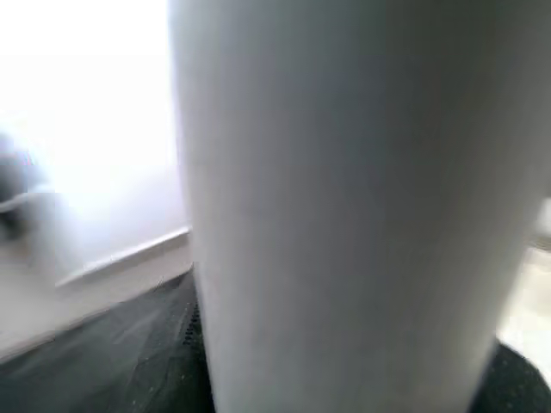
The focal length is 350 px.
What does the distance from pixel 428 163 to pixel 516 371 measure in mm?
48

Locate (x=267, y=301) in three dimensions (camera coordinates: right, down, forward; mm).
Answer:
(-2, 17, 62)

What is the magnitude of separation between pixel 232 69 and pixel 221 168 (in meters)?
0.02

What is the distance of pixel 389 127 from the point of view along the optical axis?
0.05 m

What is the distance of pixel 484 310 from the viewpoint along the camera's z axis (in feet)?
0.20

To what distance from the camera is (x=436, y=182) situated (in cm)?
4.9

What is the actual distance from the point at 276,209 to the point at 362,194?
1.4 centimetres

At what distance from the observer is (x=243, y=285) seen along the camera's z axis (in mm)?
64

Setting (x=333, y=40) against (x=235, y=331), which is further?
(x=235, y=331)

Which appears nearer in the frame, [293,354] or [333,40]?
[333,40]

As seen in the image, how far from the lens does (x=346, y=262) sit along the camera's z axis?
0.06 meters

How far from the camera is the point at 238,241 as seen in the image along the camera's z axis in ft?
0.20

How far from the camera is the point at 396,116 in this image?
0.05 meters

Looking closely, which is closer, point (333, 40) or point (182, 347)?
point (333, 40)

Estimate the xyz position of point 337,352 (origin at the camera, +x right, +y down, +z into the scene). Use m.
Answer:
(0.011, 0.026, 0.062)

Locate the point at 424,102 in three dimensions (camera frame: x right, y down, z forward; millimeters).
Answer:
(19, -13, 45)

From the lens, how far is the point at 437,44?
41 mm

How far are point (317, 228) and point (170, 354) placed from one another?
0.04m

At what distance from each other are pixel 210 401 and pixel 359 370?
2.9 cm

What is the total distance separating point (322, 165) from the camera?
52 mm

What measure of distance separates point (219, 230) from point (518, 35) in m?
0.05
